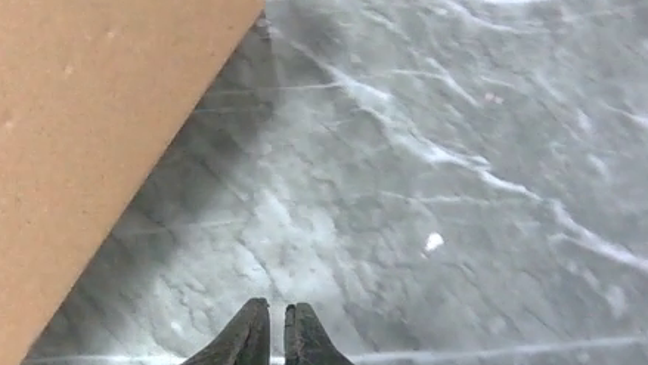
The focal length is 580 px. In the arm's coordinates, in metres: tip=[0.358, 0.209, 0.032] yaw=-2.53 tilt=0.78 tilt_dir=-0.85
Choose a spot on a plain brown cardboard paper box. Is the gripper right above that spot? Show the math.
Plain brown cardboard paper box: at (21, 45)
Going straight down, the gripper lands at: (298, 289)
Gap right in the picture ≈ -0.064 m
Gap up in the picture ≈ 0.064 m
Picture right, in the arm's axes = (cos(yaw), sin(yaw)) = (cos(-2.53), sin(-2.53)) = (-0.819, -0.574)
Picture up, in the arm's axes = (-sin(yaw), cos(yaw)) = (0.574, -0.819)
Move = gap right × picture right + gap up × picture up = -0.064 × (-0.819, -0.574) + 0.064 × (0.574, -0.819) = (0.089, -0.016) m
Goal = tip + move = (0.358, 0.209) + (0.089, -0.016) = (0.447, 0.193) m
Distance to move = √(0.089² + (-0.016)²) = 0.090 m
Lined up (within 0.02 m)? 0.090 ≥ 0.02, so no
